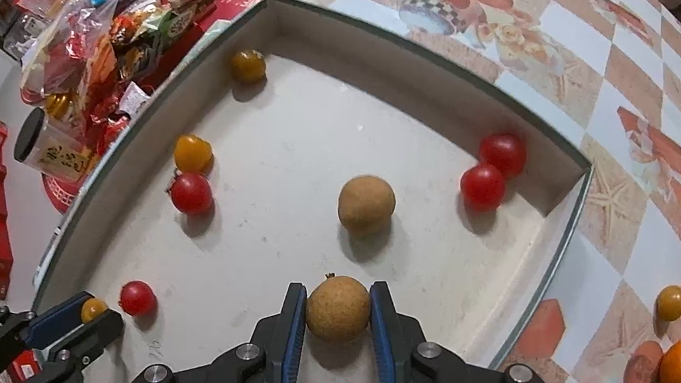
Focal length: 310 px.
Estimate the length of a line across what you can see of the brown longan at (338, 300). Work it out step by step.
Real span ≈ 2.7 cm
Endpoints: (334, 344), (341, 275)
Span in the image = sqrt((341 - 334)^2 + (344 - 275)^2) = 69 px
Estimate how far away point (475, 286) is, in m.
0.130
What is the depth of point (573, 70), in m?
0.151
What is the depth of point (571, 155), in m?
0.109
